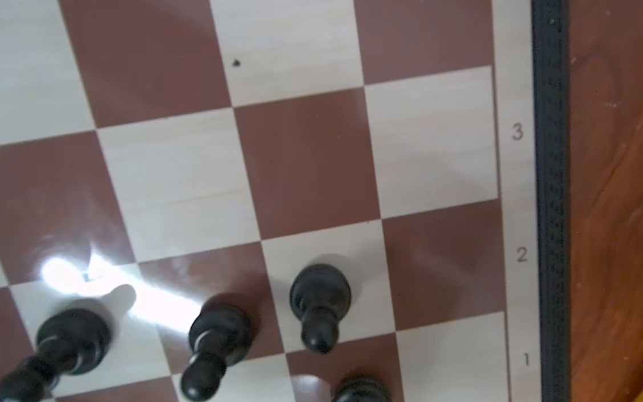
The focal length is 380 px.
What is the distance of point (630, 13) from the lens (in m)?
0.10

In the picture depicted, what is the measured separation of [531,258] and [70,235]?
0.391 ft

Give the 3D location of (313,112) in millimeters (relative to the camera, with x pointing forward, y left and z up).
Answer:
(94, 2, 20)

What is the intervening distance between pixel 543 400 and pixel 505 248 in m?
0.05

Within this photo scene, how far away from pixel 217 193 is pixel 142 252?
0.02 m

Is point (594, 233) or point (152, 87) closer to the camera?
point (152, 87)

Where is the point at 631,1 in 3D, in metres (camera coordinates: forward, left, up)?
(0.105, -0.090, 0.054)

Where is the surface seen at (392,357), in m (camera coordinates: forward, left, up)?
(0.106, -0.020, -0.042)

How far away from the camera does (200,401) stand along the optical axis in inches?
3.23

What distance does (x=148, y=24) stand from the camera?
0.300ft

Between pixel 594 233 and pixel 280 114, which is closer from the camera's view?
pixel 280 114

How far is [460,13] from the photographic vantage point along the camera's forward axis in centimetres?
9.0

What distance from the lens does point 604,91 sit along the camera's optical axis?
109 millimetres

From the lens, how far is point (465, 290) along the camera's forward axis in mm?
102

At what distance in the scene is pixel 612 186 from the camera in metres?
0.11

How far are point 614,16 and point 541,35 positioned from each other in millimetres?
36

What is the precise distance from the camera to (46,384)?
88mm

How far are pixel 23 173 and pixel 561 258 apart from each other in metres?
0.14

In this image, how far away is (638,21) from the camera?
4.16 inches
